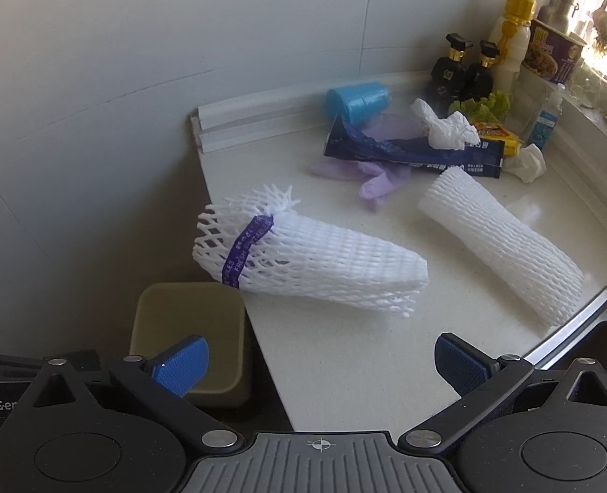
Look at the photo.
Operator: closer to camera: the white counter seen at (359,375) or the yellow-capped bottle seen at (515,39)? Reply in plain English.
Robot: The white counter seen at (359,375) and the yellow-capped bottle seen at (515,39) differ in depth, and the closer of them is the white counter.
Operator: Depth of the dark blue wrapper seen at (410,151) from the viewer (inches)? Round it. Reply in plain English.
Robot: The depth of the dark blue wrapper seen at (410,151) is 16 inches.
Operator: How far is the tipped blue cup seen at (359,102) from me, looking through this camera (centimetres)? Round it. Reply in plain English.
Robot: The estimated depth of the tipped blue cup seen at (359,102) from the camera is 43 centimetres.
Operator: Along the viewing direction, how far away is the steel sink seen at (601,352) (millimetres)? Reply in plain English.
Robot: The steel sink seen at (601,352) appears at a camera distance of 318 millimetres.
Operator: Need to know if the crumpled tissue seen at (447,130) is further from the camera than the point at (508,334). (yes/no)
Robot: yes
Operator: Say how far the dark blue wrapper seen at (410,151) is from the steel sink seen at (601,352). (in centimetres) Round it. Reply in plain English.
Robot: Going straight from the dark blue wrapper seen at (410,151) to the steel sink seen at (601,352) covers 38 centimetres.
